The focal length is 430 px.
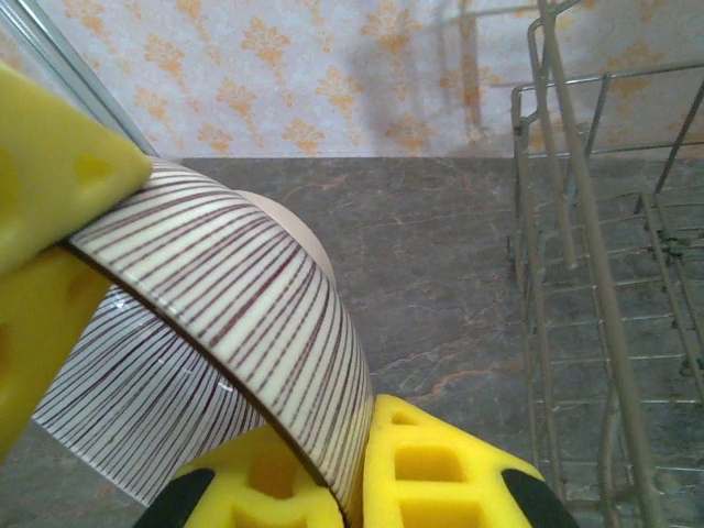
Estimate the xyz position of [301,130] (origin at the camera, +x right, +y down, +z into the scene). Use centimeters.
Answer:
(-7.0, -16.6, 54.9)

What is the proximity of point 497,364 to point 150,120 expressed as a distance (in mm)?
568

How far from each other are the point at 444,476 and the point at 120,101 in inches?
26.97

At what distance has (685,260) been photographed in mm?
366

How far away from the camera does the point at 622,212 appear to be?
41.0cm

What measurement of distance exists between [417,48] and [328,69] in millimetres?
102

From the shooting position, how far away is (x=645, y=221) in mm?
399

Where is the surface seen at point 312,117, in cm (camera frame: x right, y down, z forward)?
(-5.3, -17.6, 52.7)

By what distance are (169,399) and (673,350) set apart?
363 mm

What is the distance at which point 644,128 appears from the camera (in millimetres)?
419

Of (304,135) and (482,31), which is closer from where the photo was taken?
(482,31)

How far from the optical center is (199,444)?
5.24 inches

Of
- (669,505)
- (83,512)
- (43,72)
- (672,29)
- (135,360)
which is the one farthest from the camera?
(43,72)

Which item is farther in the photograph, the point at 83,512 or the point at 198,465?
the point at 83,512

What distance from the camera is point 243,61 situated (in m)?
0.487

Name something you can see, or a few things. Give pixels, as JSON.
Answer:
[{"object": "wire dish rack", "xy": [583, 275]}]

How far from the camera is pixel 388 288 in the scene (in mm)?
430

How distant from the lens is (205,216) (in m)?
0.064
